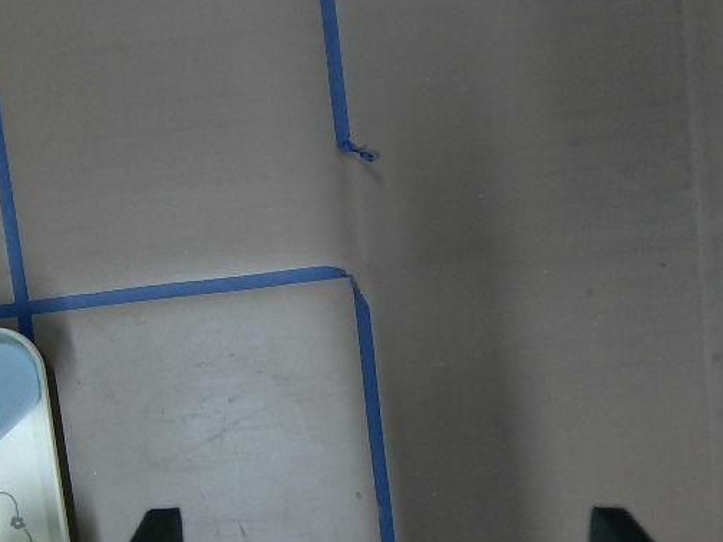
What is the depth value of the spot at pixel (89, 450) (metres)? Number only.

0.477

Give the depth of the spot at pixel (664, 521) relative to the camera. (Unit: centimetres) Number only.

48.5

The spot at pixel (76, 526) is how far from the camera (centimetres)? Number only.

48.1

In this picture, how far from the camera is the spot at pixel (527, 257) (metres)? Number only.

0.472

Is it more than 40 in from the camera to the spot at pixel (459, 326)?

no

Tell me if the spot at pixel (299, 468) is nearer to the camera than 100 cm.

yes

